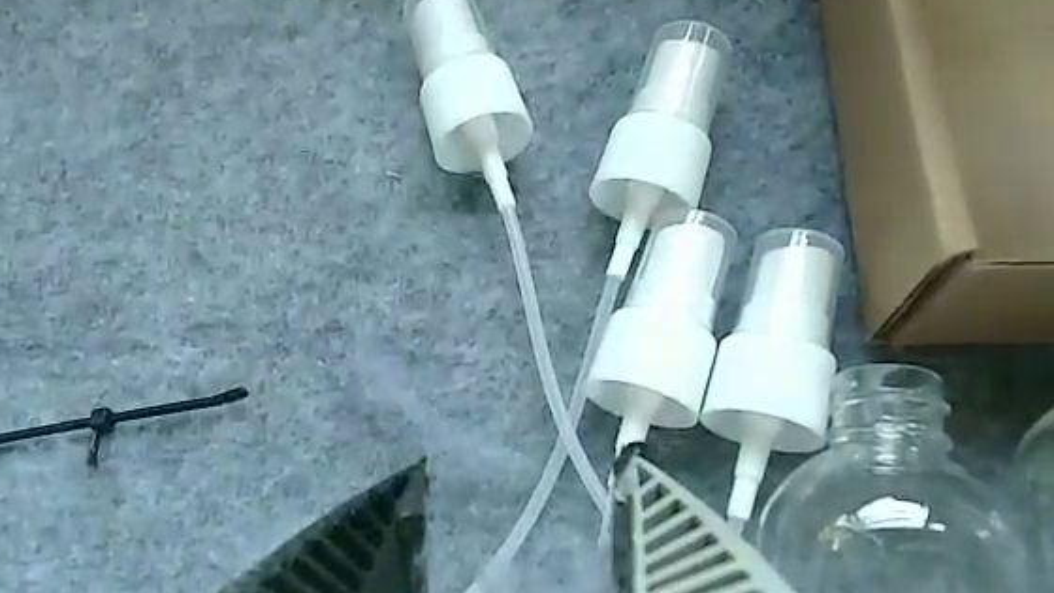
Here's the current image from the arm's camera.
[request] How wide do my fingers need to spread to hold the loose spray tops seen at (678, 319)?
[reply] About 1.8 cm.
[request] depth of the loose spray tops seen at (678, 319)
[reply] About 16.5 cm.
[request] Quick question, how long is the loose spray tops seen at (678, 319)?
[reply] About 4.6 cm.
